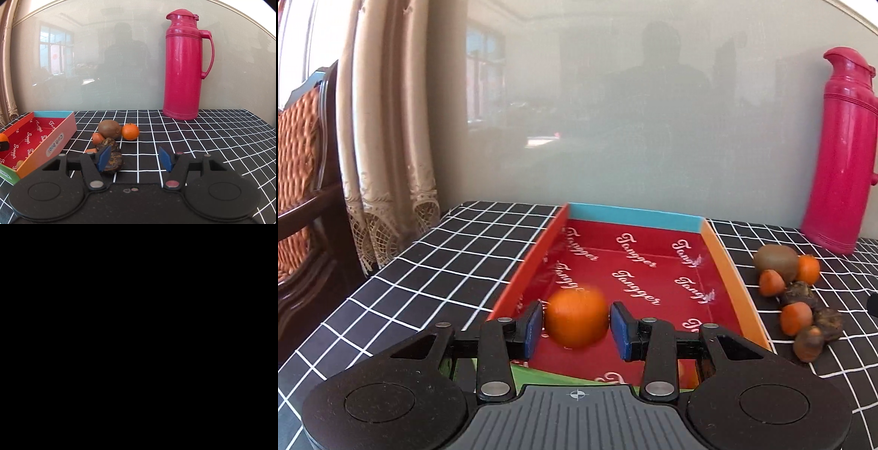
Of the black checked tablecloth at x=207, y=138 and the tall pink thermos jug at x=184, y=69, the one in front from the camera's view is the black checked tablecloth.
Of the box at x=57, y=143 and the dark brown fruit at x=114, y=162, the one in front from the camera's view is the dark brown fruit.
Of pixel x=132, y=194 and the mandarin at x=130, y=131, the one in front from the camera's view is pixel x=132, y=194.
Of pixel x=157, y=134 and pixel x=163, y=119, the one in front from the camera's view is pixel x=157, y=134.
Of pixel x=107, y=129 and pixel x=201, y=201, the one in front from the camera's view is pixel x=201, y=201.
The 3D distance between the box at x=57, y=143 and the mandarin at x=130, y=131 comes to 16.7 cm.
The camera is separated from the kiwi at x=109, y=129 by 28.5 cm.
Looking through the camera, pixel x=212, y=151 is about 24.7 cm away.
